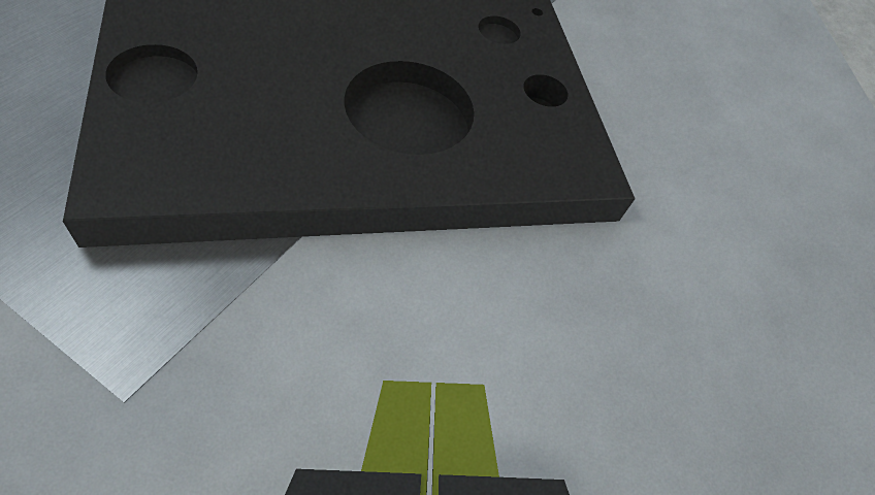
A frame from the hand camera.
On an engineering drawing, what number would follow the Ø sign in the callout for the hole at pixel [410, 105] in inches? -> 2.1
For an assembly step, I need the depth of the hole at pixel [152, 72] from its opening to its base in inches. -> 0.2
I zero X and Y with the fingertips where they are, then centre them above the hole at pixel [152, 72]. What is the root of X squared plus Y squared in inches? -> 6.8
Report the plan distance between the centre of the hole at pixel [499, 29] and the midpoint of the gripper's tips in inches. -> 7.8
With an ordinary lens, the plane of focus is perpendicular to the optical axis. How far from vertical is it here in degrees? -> 55
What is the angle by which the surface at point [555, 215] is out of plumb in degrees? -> 0
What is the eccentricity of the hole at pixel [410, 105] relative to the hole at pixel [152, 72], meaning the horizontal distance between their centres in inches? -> 4.0
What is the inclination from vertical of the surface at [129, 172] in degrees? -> 90
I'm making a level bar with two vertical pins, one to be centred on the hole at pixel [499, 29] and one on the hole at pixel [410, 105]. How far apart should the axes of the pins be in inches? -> 2.8
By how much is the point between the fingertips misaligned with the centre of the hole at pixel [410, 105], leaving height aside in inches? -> 5.4
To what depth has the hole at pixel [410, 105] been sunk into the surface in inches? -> 0.5
